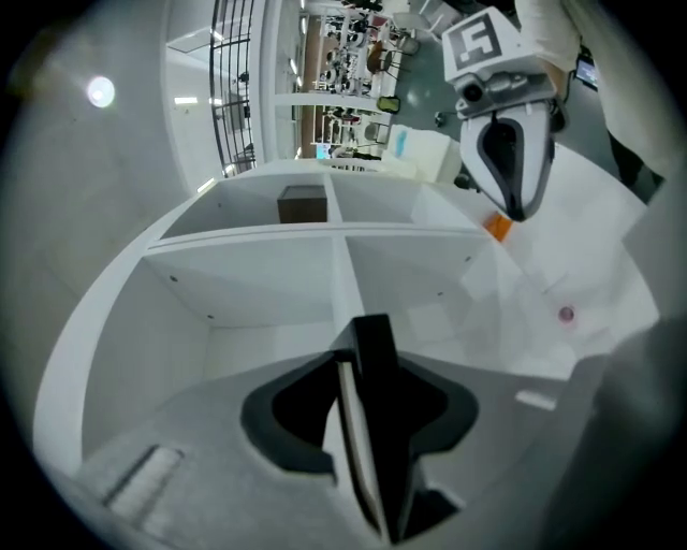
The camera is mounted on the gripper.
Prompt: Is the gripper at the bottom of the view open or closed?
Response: The gripper looks closed, with its jaws brought together.

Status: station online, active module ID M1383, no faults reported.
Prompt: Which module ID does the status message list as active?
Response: The active module ID is M1383.

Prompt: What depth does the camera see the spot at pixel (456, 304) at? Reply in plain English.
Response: Seen from the camera, the spot at pixel (456, 304) lies at a depth of 14.8 inches.

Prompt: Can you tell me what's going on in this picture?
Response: A wide-angle view past a gripper's jaws shows a white shelf unit with compartments, a second gripper at the upper right, and a busy room in the background.

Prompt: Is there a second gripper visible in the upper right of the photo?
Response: Yes, another gripper with a black-and-white square marker on it can be seen there.

